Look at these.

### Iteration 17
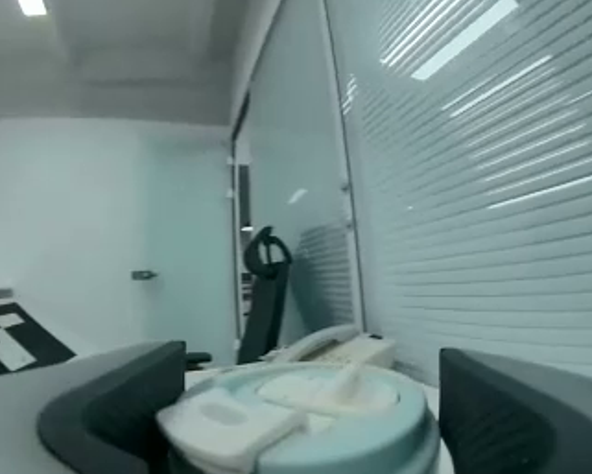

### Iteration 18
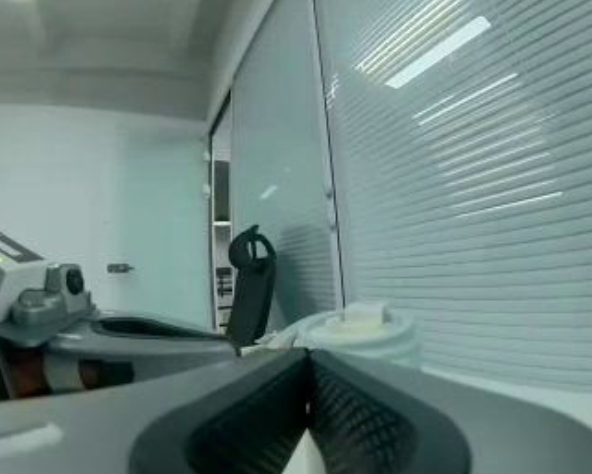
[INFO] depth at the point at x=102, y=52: 2.24 m
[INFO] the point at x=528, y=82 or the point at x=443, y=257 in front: the point at x=528, y=82
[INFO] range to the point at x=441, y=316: 0.52 m
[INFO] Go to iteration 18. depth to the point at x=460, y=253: 0.48 m
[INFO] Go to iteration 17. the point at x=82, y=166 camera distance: 2.18 m
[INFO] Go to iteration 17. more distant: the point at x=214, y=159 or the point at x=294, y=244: the point at x=214, y=159
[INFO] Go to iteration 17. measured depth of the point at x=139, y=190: 2.33 m
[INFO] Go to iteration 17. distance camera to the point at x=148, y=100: 2.46 m
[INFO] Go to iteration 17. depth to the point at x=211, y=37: 2.40 m
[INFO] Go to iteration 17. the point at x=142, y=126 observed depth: 2.42 m
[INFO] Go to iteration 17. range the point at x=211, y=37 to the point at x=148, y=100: 0.92 m
